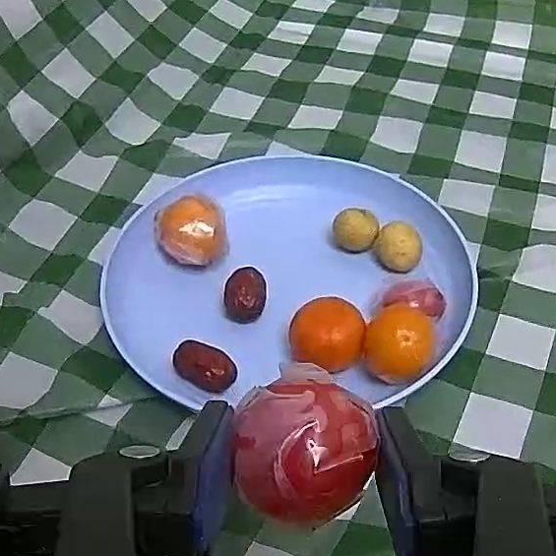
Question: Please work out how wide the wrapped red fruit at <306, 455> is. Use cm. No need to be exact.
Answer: 3 cm

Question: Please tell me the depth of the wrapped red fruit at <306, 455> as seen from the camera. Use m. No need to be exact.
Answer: 0.13 m

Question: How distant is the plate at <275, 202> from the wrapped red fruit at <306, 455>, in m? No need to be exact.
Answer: 0.33 m

